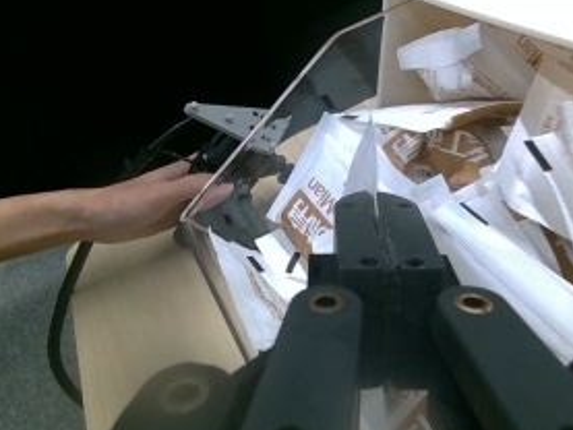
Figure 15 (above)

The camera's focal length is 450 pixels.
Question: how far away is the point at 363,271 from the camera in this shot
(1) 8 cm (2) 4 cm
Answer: 1

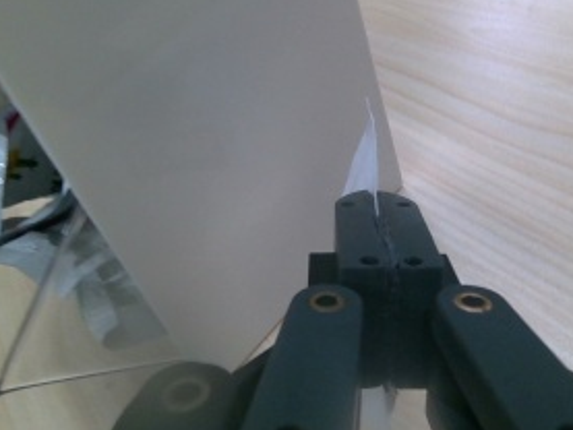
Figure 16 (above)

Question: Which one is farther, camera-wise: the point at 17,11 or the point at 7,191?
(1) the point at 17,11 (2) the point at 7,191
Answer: 2

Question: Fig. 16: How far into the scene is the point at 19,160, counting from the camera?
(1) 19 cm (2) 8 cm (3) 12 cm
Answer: 1

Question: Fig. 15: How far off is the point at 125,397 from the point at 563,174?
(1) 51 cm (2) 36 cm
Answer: 2

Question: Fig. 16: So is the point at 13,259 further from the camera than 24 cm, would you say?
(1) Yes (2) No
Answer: 2

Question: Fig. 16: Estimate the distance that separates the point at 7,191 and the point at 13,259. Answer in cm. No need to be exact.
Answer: 3 cm

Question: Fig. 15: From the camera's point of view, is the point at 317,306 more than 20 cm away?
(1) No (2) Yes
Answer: 1

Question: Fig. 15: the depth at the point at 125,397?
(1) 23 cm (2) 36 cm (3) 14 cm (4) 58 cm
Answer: 2

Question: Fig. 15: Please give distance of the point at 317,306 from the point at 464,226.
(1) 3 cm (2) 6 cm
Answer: 2

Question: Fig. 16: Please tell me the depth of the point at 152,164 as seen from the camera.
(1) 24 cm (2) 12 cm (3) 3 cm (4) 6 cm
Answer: 2

